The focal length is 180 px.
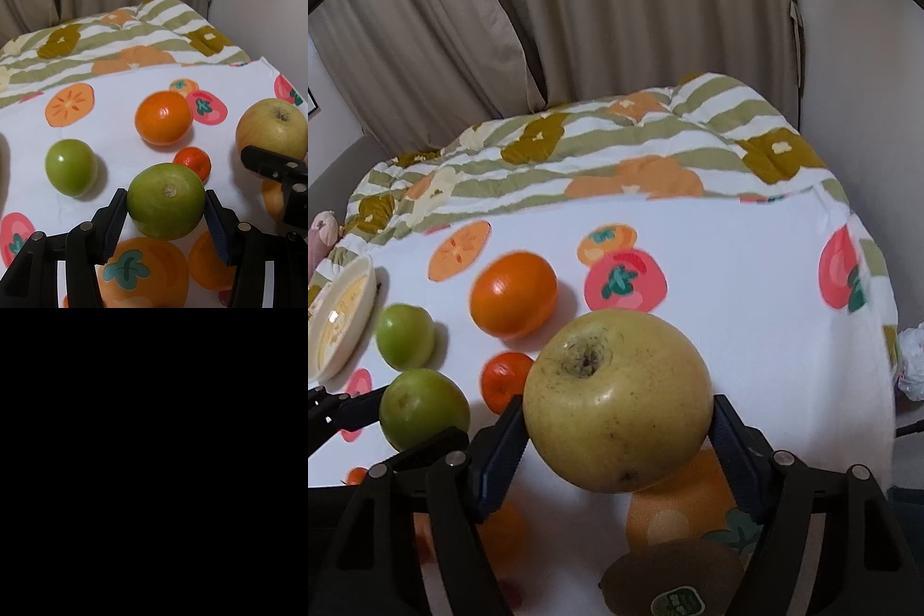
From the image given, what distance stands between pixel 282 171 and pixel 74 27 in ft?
3.043

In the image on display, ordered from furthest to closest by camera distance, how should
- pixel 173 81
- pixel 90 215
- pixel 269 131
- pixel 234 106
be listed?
pixel 173 81, pixel 234 106, pixel 90 215, pixel 269 131

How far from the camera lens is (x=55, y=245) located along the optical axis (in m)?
0.066

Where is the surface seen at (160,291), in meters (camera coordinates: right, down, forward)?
(0.003, 0.130, 0.127)

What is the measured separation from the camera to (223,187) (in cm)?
17.5

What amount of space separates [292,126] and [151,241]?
0.519 ft

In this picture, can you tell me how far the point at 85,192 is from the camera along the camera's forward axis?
15.5 centimetres

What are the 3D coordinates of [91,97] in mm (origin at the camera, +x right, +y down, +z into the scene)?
(-91, -80, 233)

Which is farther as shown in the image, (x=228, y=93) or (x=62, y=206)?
(x=228, y=93)

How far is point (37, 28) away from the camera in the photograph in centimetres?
71.9

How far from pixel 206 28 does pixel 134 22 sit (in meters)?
0.358

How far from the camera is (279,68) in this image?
59.3 centimetres

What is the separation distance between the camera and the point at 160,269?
0.453 ft

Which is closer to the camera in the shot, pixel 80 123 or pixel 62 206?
pixel 62 206

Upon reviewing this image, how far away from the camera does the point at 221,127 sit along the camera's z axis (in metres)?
0.209

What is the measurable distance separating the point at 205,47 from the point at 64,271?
2.518ft

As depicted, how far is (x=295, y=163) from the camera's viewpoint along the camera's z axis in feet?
0.272

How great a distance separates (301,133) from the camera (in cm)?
10.0

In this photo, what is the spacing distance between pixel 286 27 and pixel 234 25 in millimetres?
402

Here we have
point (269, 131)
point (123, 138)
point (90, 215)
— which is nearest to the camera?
point (269, 131)

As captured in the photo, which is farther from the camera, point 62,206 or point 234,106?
point 234,106

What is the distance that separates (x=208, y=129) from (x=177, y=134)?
59mm

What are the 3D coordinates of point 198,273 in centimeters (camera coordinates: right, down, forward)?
(3.2, 9.2, 10.9)
